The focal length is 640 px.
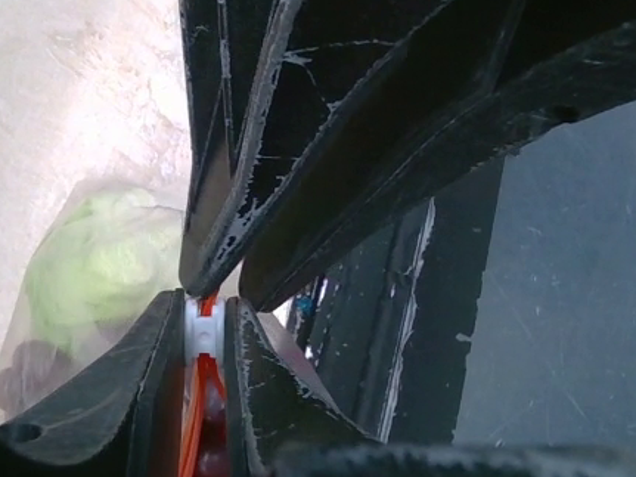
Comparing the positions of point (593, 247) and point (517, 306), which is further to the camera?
point (593, 247)

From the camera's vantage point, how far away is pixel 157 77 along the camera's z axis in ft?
1.356

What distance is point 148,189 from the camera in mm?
395

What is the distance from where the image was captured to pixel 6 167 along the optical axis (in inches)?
14.46

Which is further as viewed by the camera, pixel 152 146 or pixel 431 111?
pixel 152 146

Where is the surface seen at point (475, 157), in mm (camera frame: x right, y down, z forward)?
(25, -13, 107)

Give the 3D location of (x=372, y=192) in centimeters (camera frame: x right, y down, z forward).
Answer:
(0.9, -0.8, 11.0)

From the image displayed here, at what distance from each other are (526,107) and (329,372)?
33.8cm

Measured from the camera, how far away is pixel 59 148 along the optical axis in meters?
0.381

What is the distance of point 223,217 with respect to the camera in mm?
127

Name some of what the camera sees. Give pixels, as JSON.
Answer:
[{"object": "cabbage", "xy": [99, 266]}]

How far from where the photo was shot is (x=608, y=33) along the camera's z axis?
7.6 cm

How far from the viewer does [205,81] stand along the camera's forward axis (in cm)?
14.0

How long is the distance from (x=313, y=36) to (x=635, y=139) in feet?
1.728

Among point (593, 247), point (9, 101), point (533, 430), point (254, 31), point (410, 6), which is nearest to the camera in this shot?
point (410, 6)

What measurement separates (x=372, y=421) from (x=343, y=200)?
330 millimetres

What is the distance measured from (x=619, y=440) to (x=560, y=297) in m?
0.105

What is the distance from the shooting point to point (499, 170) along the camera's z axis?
1.604 feet
